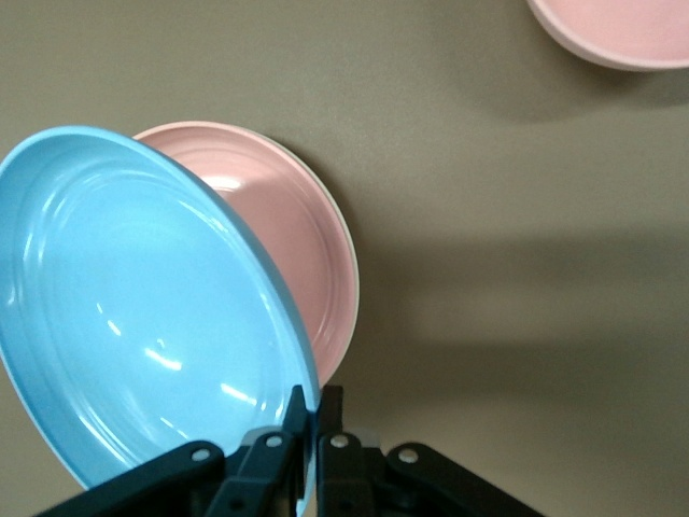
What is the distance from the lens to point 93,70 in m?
0.295

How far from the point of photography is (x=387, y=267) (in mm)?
268

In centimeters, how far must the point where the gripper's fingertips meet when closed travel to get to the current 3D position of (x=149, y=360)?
8.9

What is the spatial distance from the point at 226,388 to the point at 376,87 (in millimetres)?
189

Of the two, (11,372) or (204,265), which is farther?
(11,372)

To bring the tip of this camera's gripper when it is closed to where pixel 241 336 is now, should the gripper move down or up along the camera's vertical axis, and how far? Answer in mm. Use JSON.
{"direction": "up", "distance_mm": 27}

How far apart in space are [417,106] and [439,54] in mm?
31

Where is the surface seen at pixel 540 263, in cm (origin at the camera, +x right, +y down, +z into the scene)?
(11.5, 0.2, 24.6)

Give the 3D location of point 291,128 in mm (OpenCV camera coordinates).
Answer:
(-36, -85, 268)

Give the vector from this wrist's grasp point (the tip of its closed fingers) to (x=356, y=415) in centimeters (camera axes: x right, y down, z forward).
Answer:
(1.7, 4.8, 12.5)

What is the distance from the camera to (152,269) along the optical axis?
179 mm

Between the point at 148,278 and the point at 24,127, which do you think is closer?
the point at 148,278

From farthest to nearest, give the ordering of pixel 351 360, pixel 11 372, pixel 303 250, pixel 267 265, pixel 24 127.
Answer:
pixel 24 127 > pixel 351 360 > pixel 303 250 > pixel 11 372 > pixel 267 265

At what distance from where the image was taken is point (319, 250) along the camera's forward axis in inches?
10.13

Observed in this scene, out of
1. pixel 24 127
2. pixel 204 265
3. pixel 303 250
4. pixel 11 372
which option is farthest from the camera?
pixel 24 127

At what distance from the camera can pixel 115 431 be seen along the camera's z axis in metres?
0.200

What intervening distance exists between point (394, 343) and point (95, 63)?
288 mm

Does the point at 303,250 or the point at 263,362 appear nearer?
the point at 263,362

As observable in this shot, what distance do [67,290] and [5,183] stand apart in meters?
0.054

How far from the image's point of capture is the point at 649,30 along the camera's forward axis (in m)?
0.203

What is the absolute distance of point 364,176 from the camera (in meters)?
0.262

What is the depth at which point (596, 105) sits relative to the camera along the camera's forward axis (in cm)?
22.5

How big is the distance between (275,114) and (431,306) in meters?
0.159

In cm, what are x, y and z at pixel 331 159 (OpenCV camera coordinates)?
(-1.0, -6.4, 26.5)

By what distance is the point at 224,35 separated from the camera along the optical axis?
26.9cm

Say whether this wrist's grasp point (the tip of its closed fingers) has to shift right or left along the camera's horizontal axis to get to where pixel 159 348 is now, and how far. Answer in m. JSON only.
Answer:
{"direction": "left", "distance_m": 0.076}
